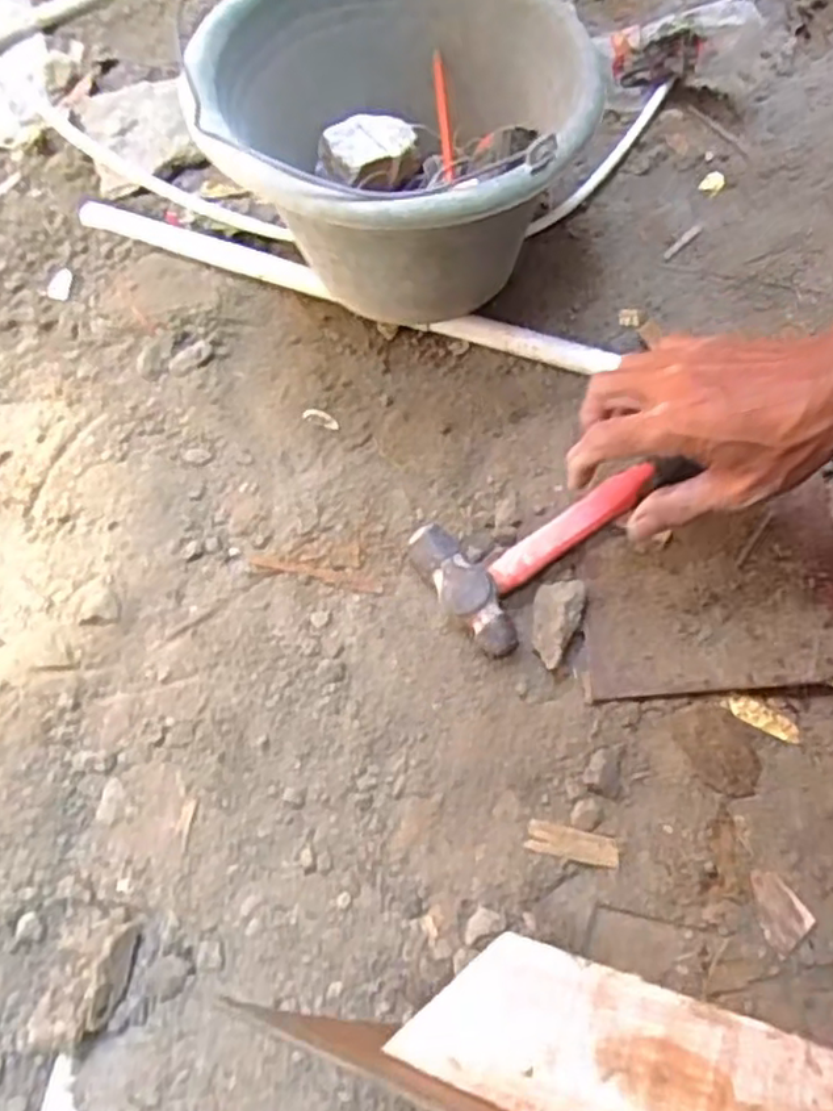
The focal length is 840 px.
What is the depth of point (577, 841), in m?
0.501
